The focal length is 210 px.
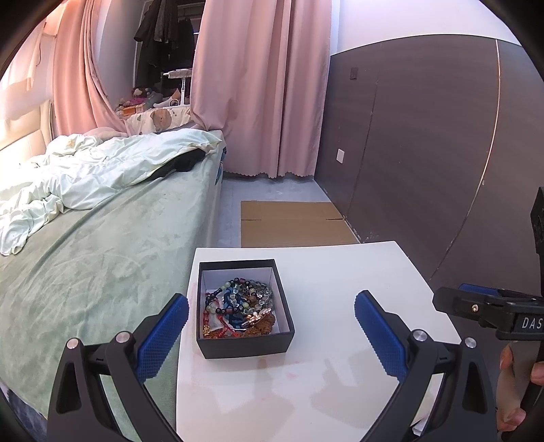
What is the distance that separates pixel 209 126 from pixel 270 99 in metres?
0.504

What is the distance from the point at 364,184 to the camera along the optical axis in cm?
112.7

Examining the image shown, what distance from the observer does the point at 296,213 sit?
140.9cm

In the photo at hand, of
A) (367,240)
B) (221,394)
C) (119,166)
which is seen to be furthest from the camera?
(367,240)

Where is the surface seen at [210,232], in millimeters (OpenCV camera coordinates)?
(-223, -3, 738)

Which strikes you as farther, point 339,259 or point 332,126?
point 332,126

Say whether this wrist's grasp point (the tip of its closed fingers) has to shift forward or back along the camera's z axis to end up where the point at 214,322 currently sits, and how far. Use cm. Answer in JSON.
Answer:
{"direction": "forward", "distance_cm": 10.8}

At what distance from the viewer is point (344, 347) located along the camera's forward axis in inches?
9.67

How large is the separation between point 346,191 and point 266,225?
0.598 m

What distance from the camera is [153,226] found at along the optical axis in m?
0.430

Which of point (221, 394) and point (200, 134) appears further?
point (200, 134)

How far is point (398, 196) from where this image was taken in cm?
84.9

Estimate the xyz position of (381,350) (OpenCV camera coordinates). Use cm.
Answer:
(4.9, 5.2, 7.3)

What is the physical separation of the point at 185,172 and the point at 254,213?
2.269 ft

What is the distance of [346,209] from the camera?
1.359m

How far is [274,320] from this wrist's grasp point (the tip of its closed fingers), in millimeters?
137

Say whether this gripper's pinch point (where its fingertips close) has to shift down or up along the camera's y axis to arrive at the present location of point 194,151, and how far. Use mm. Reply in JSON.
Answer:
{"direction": "up", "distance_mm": 361}

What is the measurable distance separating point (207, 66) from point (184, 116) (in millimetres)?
489

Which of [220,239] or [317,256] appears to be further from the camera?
[220,239]

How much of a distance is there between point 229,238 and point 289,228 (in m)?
0.364

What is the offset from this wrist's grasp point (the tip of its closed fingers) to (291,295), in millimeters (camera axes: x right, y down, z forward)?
(31, 64, 189)

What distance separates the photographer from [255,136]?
152.6 cm

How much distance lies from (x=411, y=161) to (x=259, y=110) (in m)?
1.158

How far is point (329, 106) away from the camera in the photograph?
1.430m

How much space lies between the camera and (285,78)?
1276 millimetres

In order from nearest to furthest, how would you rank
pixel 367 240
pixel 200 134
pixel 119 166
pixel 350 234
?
pixel 119 166 → pixel 200 134 → pixel 367 240 → pixel 350 234

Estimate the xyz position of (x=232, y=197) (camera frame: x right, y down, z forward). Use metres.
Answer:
(-0.298, -0.269, 1.535)
